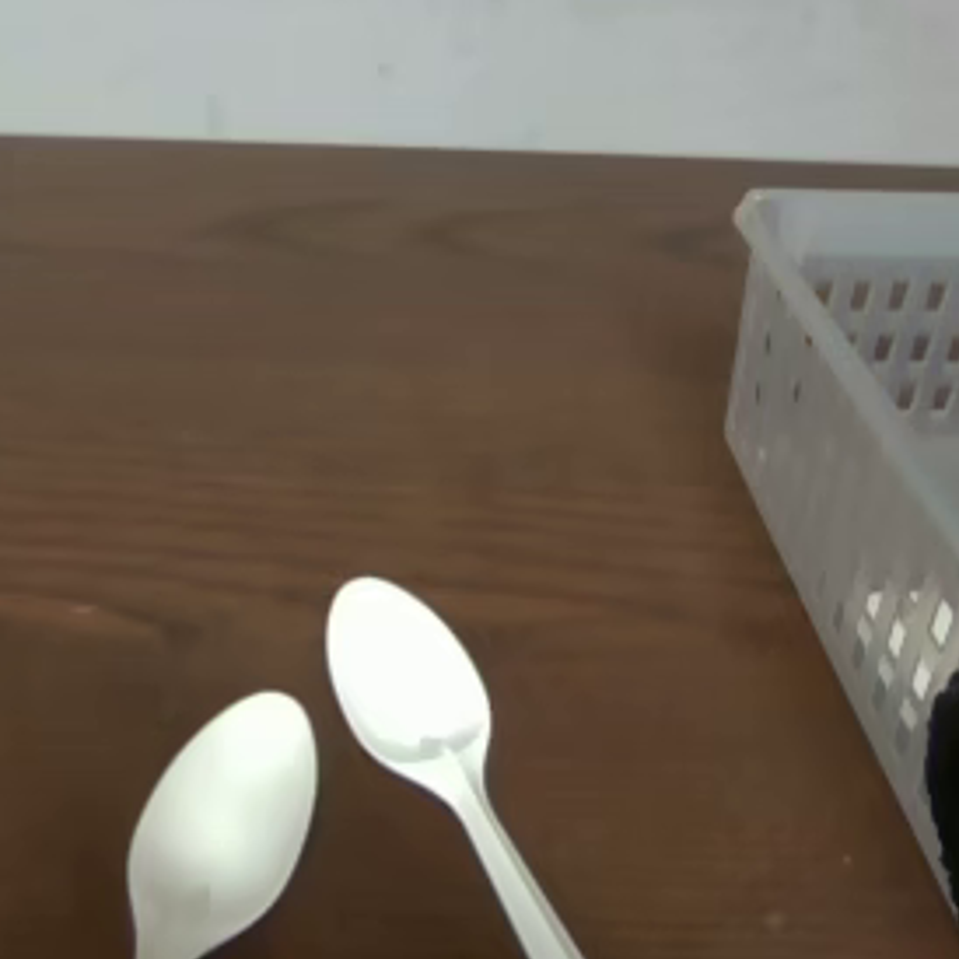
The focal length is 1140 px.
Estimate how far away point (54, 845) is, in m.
0.259
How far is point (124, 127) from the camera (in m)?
0.603
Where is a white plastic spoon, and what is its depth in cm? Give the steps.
Pixel: (218, 838)
Edge pixels: (151, 797), (292, 868)
Apparent size = sqrt((292 - 151)^2 + (868 - 797)^2) = 158 px
Real size: about 3.7 cm
Distance = focal length * real size / apparent size = 1140 * 3.7 / 158 = 26.7 cm
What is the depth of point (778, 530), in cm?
35.3
